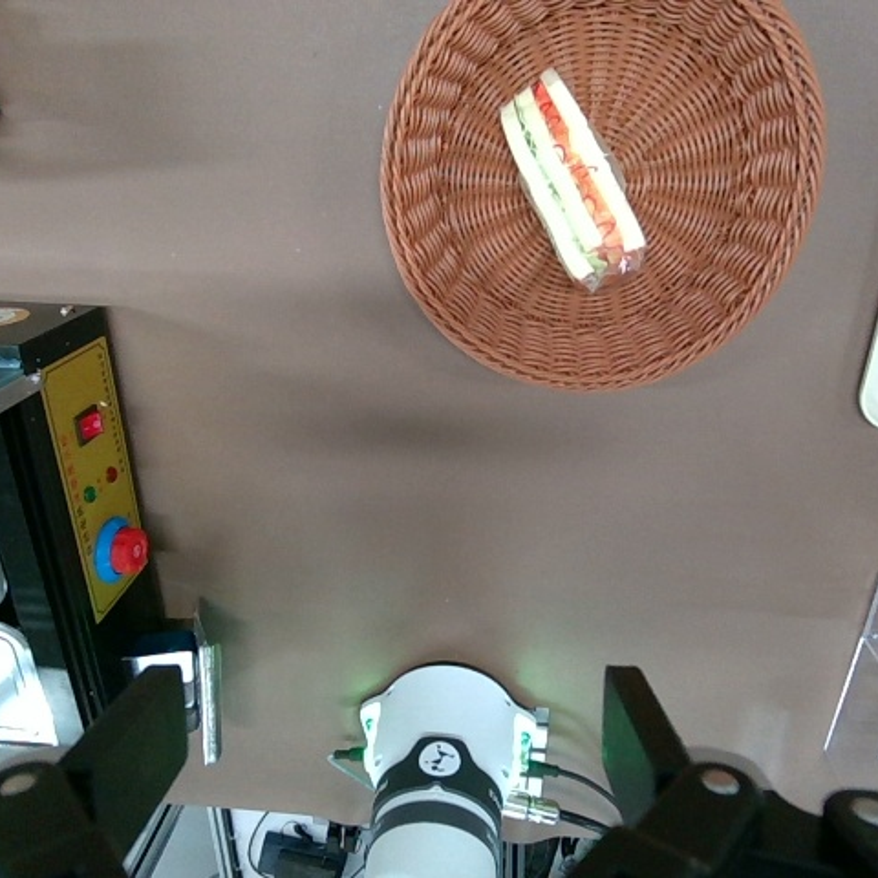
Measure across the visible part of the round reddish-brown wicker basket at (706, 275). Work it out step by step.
Real size ≈ 29.3 cm
Opposite edges: (381, 195), (818, 195)
Size in the image = 818 − 381 = 437 px
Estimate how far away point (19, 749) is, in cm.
68.1
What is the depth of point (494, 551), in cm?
67.7
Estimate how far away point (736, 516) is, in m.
0.639
